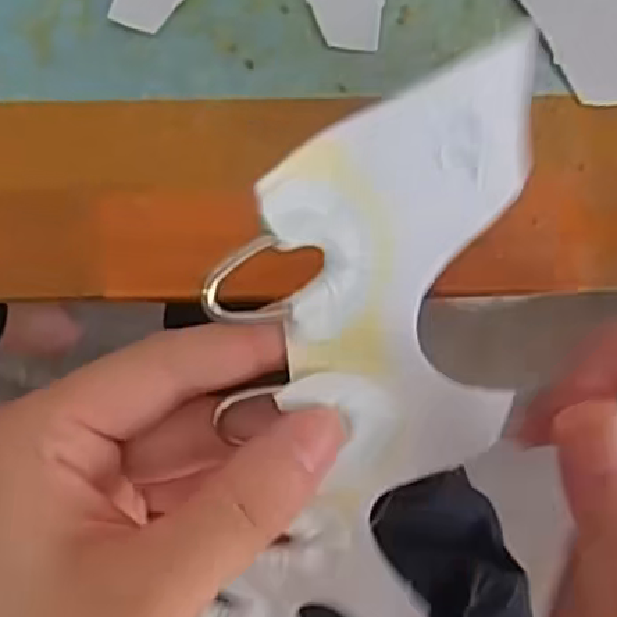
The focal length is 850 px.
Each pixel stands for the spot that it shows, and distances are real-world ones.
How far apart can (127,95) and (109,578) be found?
128mm

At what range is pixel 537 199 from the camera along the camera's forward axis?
24.4cm

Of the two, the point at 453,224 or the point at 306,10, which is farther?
the point at 306,10

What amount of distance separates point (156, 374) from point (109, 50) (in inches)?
3.79

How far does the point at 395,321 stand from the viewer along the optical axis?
19.6cm

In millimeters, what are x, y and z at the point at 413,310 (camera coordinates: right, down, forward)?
(24, 1, 197)

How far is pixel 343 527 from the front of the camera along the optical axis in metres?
0.21

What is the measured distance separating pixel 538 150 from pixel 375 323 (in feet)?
0.28

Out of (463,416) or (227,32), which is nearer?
(463,416)

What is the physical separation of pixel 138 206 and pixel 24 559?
0.10 meters

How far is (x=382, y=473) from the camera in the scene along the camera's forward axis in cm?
20.5

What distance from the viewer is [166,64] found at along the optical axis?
0.23 m

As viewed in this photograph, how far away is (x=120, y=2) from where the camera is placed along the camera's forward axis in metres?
0.23

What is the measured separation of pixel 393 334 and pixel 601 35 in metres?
0.11

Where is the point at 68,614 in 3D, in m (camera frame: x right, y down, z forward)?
(-0.049, 0.063, 0.170)

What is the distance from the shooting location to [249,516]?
0.18 m

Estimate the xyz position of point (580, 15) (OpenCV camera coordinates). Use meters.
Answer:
(0.075, -0.081, 0.244)

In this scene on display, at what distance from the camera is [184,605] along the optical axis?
175 millimetres

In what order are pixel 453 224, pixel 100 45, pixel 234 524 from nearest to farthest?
pixel 234 524
pixel 453 224
pixel 100 45

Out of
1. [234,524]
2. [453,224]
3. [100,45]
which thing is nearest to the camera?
[234,524]

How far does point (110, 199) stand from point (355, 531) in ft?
0.35

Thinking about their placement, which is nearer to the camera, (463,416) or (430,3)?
(463,416)

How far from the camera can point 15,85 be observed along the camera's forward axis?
224mm
